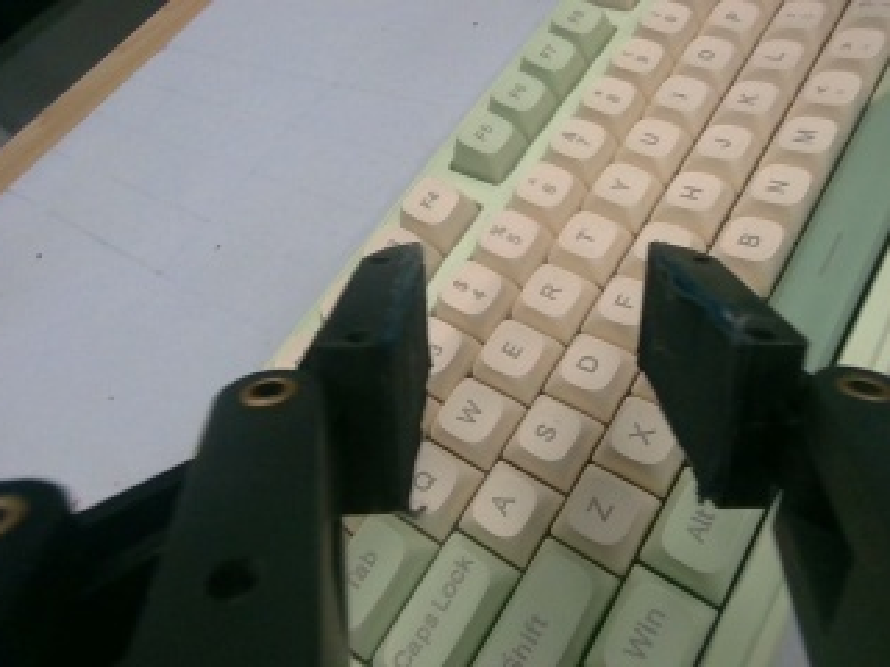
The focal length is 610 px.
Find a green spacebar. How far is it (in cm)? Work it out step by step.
Position in the image: (852, 220)
Endpoints: (816, 209), (886, 242)
Span in the image = √((886 - 816)² + (242 - 209)²) = 77 px
True span ≈ 1.8 cm
Depth = focal length × true span / span in the image = 610 × 1.8 / 77 = 14.3 cm
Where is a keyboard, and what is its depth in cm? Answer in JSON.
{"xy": [755, 132], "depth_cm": 16.8}
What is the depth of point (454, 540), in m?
0.13
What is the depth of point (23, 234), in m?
0.30
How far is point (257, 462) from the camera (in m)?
0.07
